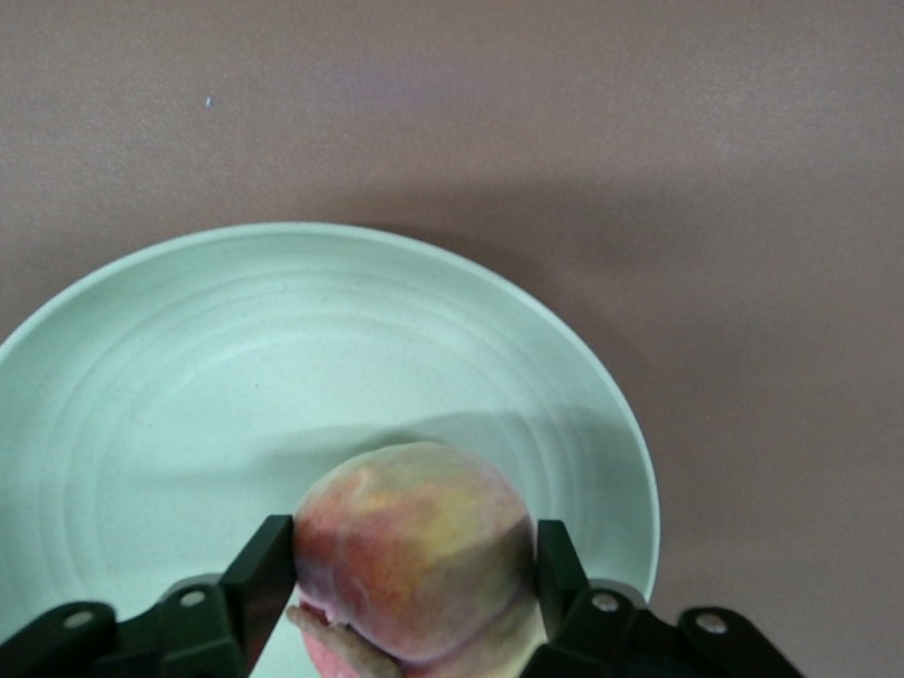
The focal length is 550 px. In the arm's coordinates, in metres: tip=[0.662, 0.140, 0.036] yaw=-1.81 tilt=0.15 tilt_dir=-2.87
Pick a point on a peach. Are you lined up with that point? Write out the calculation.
Peach: at (415, 545)
Going straight down, the gripper lands at: (419, 540)
Error right in the image ~ -0.002 m
Error up in the image ~ 0.016 m
Image right, in the arm's axes = (cos(yaw), sin(yaw)) = (cos(-1.81), sin(-1.81)) = (-0.237, -0.972)
Image up, in the arm's axes = (-sin(yaw), cos(yaw)) = (0.972, -0.237)
Move = error right * image right + error up * image up = -0.002 * (-0.237, -0.972) + 0.016 * (0.972, -0.237) = (0.016, -0.002) m
Goal = tip + move = (0.662, 0.140) + (0.016, -0.002) = (0.678, 0.138) m
Length of the move = sqrt(0.016**2 + (-0.002)**2) = 0.016 m
Lined up (within 0.02 m)? 0.016 < 0.02, so yes
